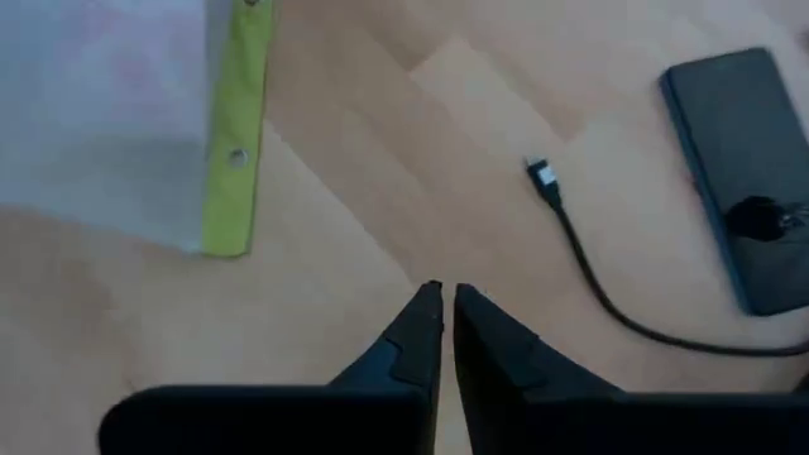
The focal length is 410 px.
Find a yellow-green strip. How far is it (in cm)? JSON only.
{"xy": [240, 84], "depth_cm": 24.9}
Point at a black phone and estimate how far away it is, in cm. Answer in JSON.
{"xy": [731, 109], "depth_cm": 25.4}
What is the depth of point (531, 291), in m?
0.23
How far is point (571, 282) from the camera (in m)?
0.24
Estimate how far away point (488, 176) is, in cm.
24.5
